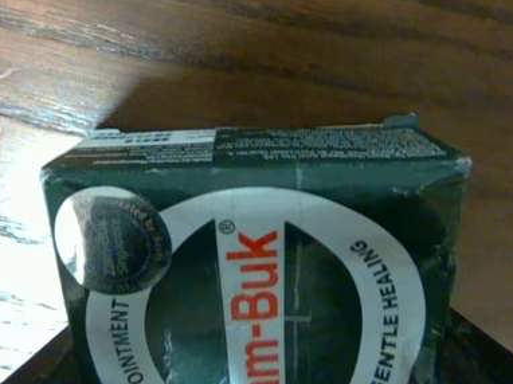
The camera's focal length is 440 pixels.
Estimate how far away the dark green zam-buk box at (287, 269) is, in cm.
6.6
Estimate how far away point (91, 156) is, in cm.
6.7
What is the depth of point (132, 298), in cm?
6.6
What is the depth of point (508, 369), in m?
0.06
